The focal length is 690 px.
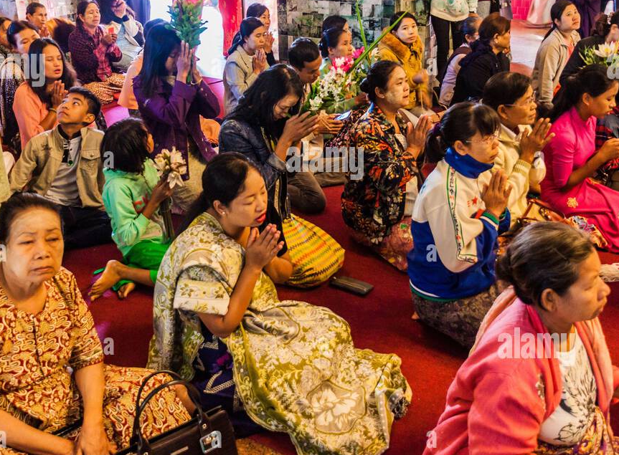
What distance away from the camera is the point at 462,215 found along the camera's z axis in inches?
122

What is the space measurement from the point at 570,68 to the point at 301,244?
2.94 metres

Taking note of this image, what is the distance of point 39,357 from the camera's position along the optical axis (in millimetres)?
2320

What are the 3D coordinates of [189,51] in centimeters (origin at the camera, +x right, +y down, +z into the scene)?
(-85, -125, 489)

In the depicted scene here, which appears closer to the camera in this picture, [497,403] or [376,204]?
[497,403]

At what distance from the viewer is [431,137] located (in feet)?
12.4

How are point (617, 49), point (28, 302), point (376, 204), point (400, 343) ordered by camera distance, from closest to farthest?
point (28, 302)
point (400, 343)
point (376, 204)
point (617, 49)

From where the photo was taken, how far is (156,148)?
189 inches

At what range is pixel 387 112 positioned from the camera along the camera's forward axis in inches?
159

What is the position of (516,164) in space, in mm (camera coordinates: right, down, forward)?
(1161, -355, 3845)

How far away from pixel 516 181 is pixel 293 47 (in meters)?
1.95

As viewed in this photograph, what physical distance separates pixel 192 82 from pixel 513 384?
11.9 feet

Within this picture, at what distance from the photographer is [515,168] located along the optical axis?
3840 millimetres

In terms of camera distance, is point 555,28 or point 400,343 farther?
point 555,28

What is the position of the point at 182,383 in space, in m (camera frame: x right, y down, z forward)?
(-0.46, 0.57, 2.56)

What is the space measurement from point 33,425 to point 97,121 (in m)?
3.57

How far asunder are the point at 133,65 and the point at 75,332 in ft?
11.3

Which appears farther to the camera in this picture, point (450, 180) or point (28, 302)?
point (450, 180)

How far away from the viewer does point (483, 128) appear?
3.07 m

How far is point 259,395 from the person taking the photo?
267cm

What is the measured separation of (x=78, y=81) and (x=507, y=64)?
13.9 ft

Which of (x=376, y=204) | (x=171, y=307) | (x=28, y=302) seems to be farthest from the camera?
(x=376, y=204)

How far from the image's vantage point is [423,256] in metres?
3.29
